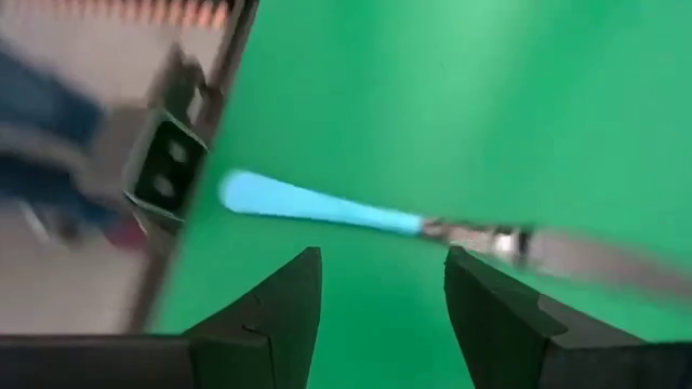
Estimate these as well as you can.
The fingertips would draw even with the light-blue handle after a forward move of seventy-nine millimetres.
In the photo, the light-blue handle is found to the left of the gripper.
